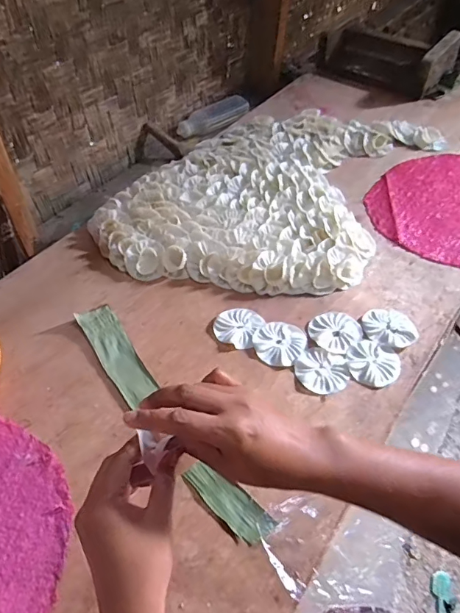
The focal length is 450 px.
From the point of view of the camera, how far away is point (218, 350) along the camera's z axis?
2.232 ft

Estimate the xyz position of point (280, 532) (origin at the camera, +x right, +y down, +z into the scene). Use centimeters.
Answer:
(5.6, 25.3, 50.2)

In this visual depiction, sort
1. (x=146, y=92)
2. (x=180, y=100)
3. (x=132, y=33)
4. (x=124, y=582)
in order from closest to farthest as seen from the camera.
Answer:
(x=124, y=582), (x=132, y=33), (x=146, y=92), (x=180, y=100)

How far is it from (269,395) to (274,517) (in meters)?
0.167

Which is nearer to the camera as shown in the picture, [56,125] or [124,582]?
[124,582]

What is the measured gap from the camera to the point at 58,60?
842 mm

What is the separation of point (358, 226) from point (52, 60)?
657 mm

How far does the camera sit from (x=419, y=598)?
4.134ft

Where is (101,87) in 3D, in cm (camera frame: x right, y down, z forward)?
(-27.7, -47.3, 96.4)

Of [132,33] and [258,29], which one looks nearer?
[132,33]

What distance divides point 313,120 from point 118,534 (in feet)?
3.219

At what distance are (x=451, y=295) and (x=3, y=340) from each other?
71.4 cm

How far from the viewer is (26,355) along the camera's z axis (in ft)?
2.158

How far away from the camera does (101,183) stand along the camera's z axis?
3.510 feet

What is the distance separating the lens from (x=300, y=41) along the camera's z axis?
1457 mm

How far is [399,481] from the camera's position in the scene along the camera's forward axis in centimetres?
36.1

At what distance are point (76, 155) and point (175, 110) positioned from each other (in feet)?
1.058

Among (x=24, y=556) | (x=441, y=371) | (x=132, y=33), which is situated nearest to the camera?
(x=24, y=556)

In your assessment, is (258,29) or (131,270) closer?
(131,270)

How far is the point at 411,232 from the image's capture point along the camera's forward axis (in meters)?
0.850

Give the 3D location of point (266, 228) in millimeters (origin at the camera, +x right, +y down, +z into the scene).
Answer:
(65, -138, 801)

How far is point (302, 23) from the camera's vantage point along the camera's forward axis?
1421mm

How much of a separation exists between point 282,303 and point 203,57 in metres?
0.778
